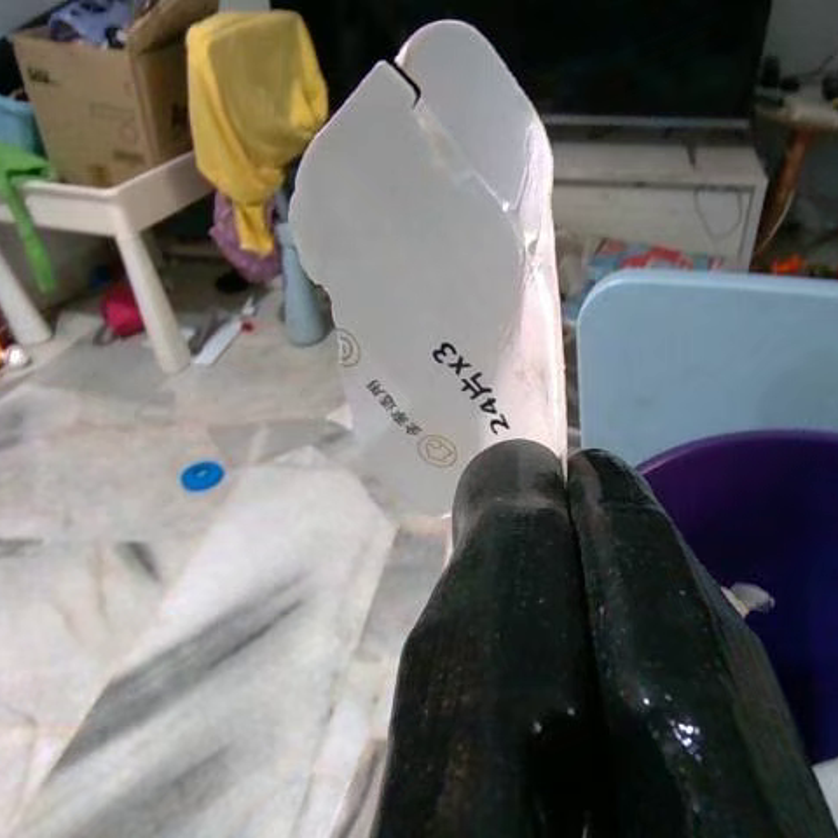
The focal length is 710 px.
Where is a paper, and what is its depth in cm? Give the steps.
Location: (421, 201)
Edge pixels: (334, 301), (552, 232)
Size in pixels = sqrt((552 - 334)**2 + (301 - 232)**2) = 229 px
Real size ~ 4.6 cm
Depth = focal length * real size / size in pixels = 710 * 4.6 / 229 = 14.3 cm
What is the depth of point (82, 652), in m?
0.98
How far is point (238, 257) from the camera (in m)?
1.45
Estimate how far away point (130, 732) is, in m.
0.89
